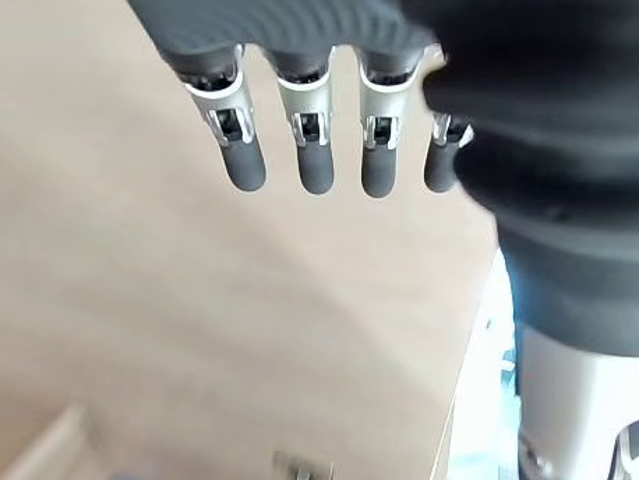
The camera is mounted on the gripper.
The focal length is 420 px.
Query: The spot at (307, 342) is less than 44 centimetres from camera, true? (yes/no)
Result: yes
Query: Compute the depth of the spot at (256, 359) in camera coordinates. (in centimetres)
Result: 38.1 centimetres
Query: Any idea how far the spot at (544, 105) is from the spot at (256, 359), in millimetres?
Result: 364 millimetres
